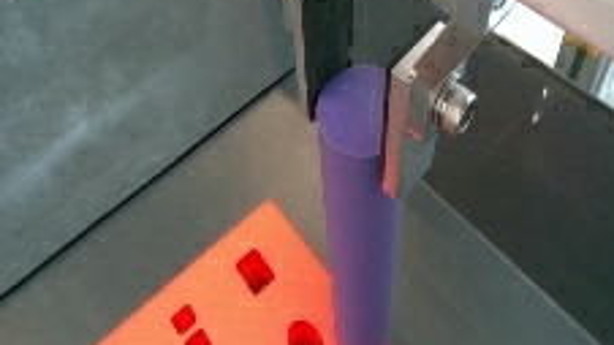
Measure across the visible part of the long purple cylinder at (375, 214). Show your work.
Real size ~ 2.8 cm
Edge pixels: (328, 218), (401, 212)
Apparent size = sqrt((401 - 328)**2 + (218 - 212)**2) = 73 px
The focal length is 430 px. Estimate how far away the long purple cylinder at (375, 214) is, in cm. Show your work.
Distance = focal length * real size / apparent size = 430 * 2.8 / 73 = 16.5 cm
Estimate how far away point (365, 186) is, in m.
0.145
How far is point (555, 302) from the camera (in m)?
0.414
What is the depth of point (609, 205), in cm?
33.6
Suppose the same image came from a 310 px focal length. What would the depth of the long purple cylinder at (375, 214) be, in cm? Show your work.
Distance = focal length * real size / apparent size = 310 * 2.8 / 73 = 11.9 cm
